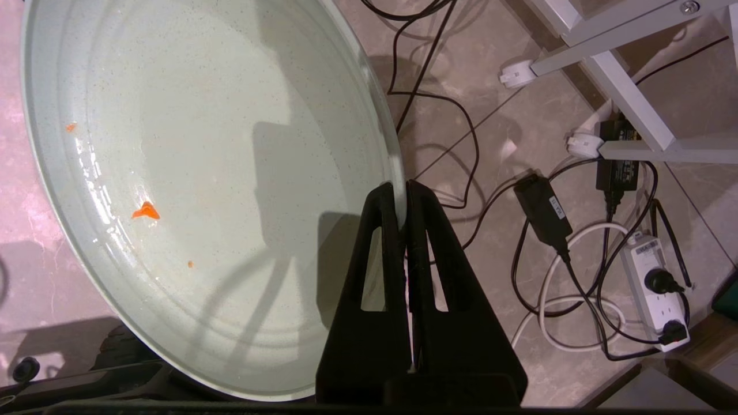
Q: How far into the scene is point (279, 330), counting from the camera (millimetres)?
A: 192 millimetres
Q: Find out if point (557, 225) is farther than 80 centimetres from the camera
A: no
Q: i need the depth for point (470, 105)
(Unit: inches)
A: 24 inches
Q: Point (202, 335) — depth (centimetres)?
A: 20 centimetres
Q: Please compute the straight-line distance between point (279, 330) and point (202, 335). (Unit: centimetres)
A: 5 centimetres
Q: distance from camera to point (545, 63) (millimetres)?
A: 521 millimetres
